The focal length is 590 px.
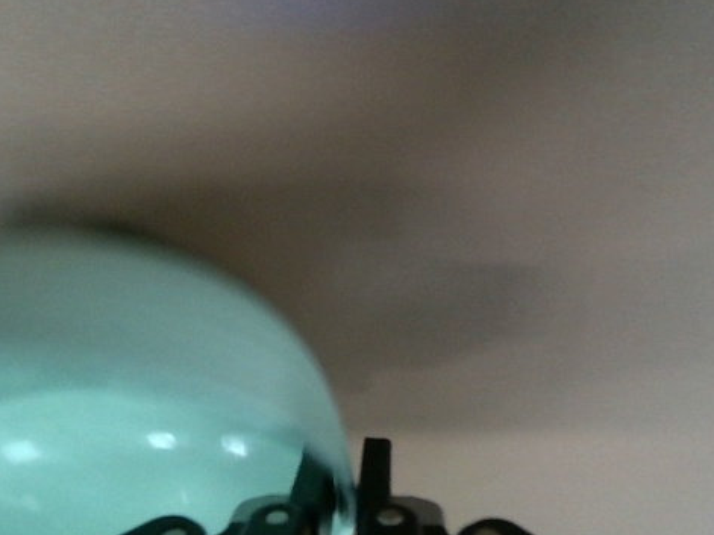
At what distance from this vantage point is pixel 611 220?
150mm

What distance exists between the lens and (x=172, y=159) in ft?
0.474

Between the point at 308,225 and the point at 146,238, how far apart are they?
0.145 ft

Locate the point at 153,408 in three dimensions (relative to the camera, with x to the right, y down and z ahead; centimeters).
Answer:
(-6.3, 4.4, 18.7)

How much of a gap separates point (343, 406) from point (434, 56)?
0.412ft

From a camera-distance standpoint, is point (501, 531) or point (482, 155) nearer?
point (501, 531)

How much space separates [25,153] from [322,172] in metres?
0.072

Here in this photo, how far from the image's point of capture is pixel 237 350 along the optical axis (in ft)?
0.449

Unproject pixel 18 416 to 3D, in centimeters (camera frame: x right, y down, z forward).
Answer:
(-10.0, 4.4, 18.0)

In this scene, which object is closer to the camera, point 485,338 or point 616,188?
point 616,188

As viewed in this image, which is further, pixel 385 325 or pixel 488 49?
pixel 385 325

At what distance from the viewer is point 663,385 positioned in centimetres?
19.2

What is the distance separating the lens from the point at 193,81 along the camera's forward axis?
131 mm

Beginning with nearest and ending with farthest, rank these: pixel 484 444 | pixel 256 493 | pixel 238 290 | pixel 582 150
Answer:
pixel 582 150, pixel 238 290, pixel 256 493, pixel 484 444

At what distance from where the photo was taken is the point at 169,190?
0.150 meters

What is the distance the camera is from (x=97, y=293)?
5.23 inches

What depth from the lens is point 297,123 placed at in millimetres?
137

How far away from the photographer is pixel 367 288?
0.555 feet

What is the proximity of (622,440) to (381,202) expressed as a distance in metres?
0.139

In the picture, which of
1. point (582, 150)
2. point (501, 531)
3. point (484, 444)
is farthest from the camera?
point (484, 444)

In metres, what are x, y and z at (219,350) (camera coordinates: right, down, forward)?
(-0.031, 0.019, 0.133)

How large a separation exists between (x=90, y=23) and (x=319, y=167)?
57 millimetres

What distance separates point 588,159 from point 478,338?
0.066 metres
